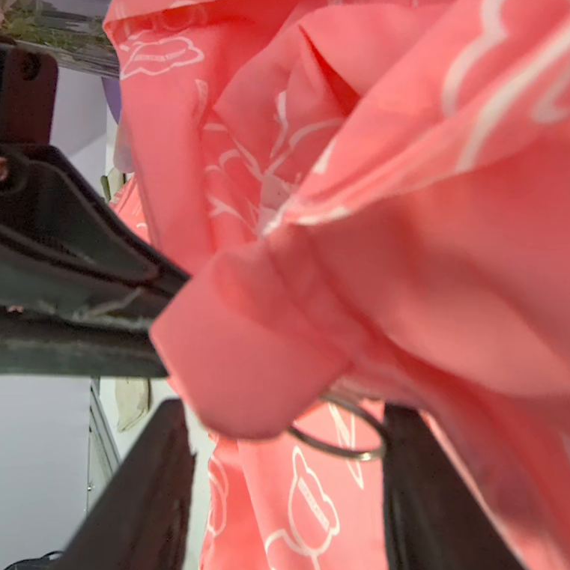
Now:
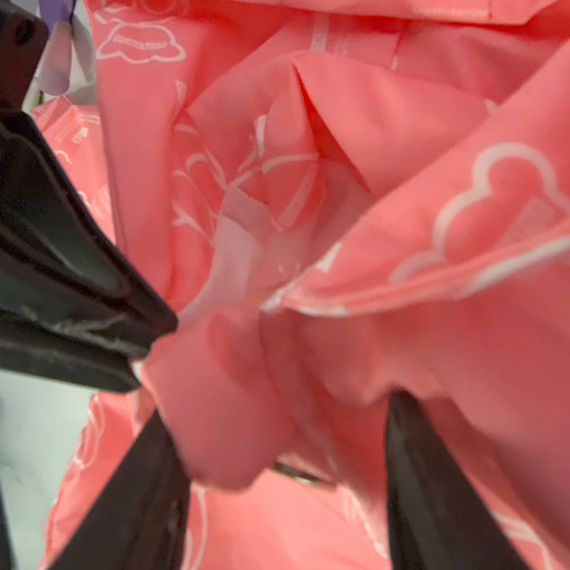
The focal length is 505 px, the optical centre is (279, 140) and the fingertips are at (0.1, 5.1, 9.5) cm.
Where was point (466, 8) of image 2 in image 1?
out of view
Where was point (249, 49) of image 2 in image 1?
[266, 40]
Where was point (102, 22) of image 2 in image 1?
[126, 49]
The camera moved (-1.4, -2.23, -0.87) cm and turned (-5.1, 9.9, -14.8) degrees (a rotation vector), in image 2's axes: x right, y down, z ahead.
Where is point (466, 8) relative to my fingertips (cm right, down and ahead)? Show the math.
In image 1: out of view, so can't triangulate
Estimated depth ≈ 13.6 cm
Right of the camera ≈ 5.0 cm
Down from the camera ≈ -3.3 cm
From the fingertips = (right, down, depth) − fingertips = (5.0, -3.3, 13.6) − (0.1, 5.1, 9.5) = (4.9, -8.4, 4.1) cm
Between the fingers? no
